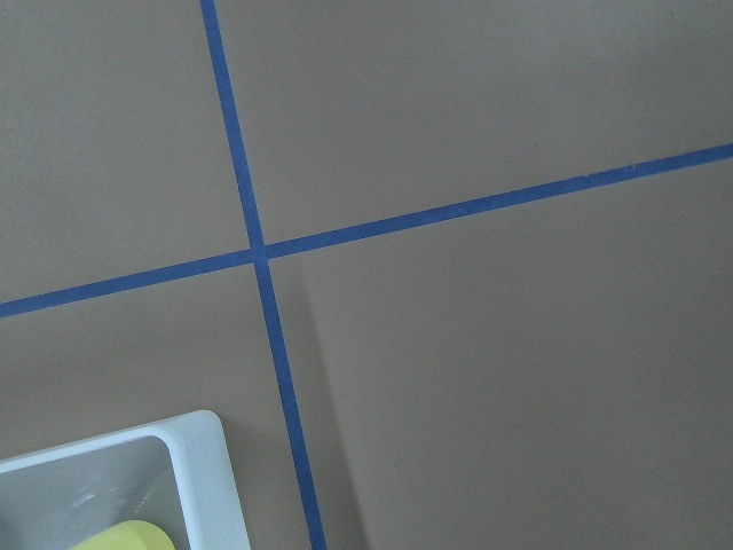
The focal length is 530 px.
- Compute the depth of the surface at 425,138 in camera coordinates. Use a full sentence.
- The surface at 425,138 sits 37.3 cm from the camera.
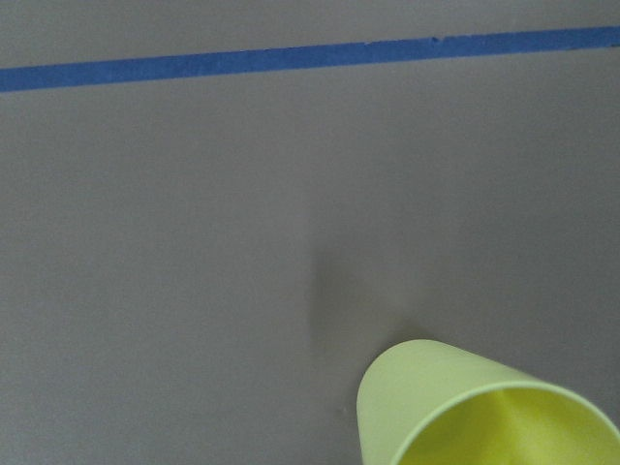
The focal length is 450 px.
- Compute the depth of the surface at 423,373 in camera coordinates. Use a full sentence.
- The surface at 423,373 sits 15.5 cm from the camera.
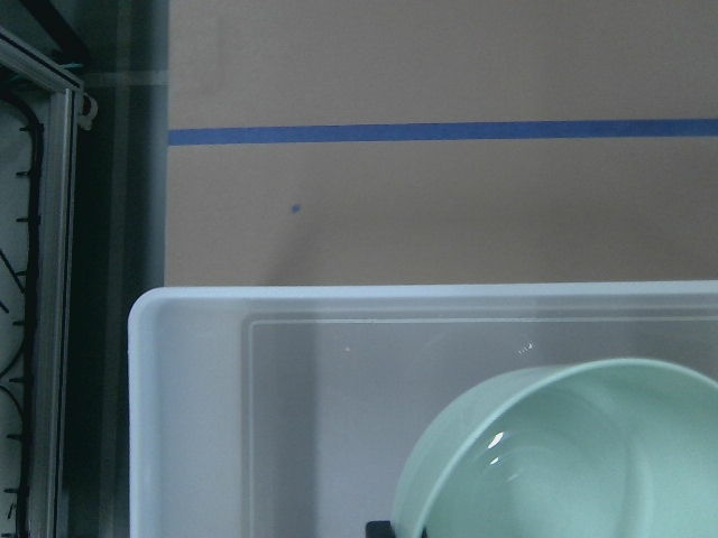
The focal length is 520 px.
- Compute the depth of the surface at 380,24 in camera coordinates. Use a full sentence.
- The surface at 380,24 sits 31.1 cm from the camera.
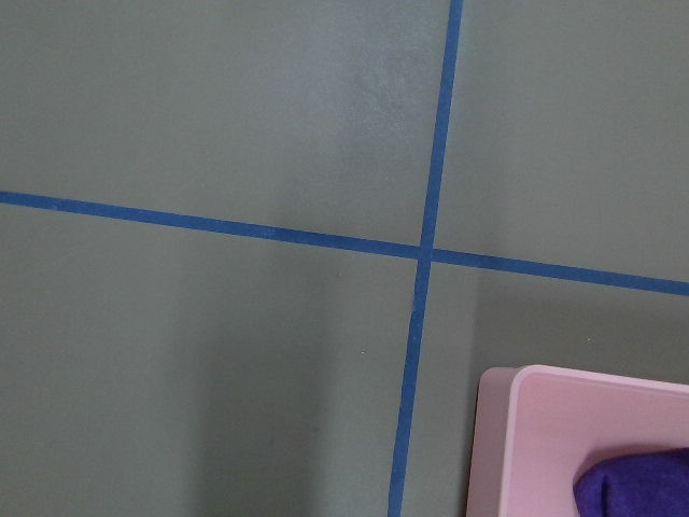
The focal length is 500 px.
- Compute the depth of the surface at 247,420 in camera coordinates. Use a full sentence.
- The surface at 247,420 sits 36.1 cm from the camera.
